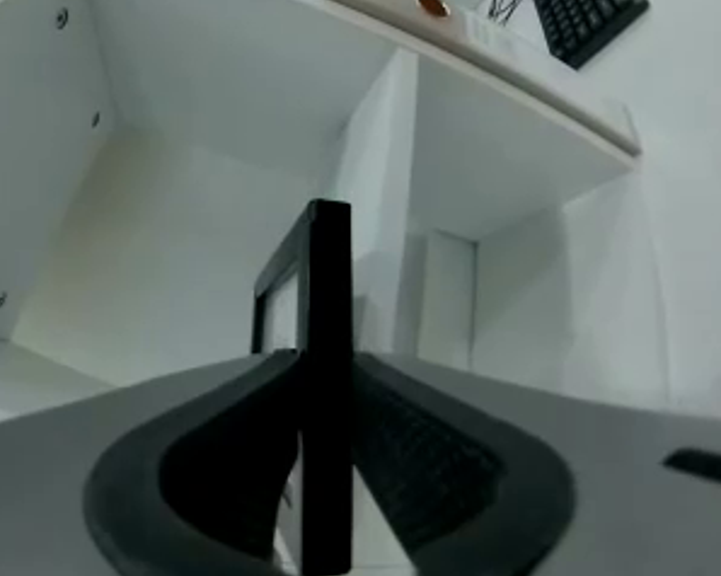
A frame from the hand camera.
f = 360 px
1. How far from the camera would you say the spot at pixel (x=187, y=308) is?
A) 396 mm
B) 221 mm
A
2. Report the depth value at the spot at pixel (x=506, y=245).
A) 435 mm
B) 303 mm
A
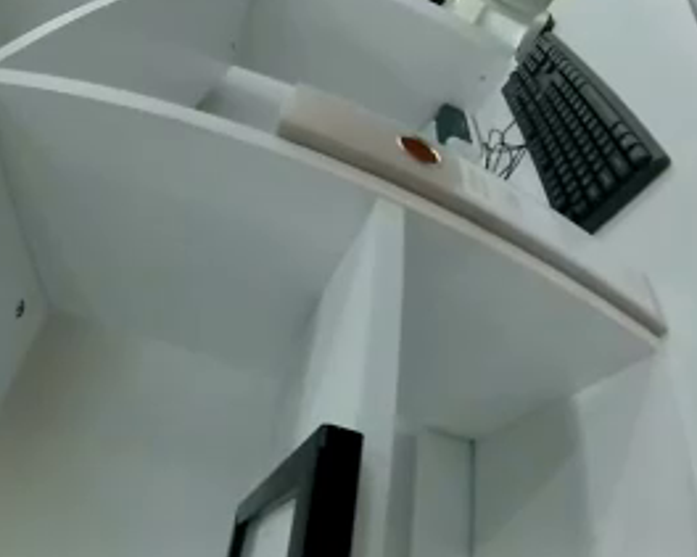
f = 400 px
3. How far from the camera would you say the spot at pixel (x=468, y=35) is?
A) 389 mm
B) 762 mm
B
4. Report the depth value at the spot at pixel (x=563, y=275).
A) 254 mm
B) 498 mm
A
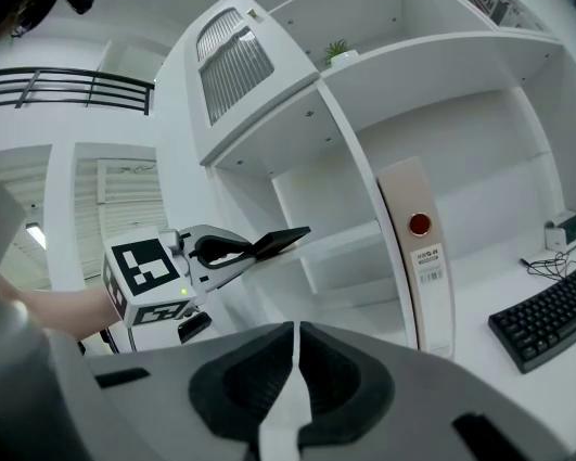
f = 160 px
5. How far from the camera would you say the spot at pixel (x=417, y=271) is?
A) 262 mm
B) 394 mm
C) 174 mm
C
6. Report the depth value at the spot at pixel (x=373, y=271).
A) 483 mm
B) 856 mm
A
